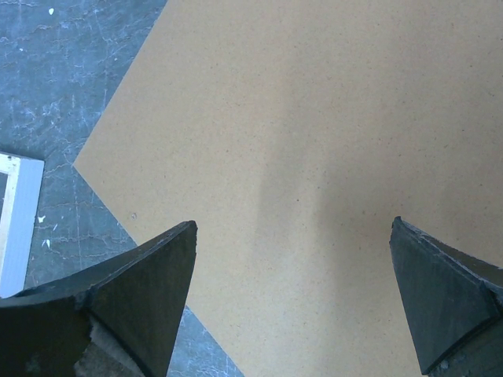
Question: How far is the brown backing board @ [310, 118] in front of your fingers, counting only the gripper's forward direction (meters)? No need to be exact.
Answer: 0.09 meters

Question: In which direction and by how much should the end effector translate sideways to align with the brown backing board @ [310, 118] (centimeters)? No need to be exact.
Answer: Right by 1 centimeter

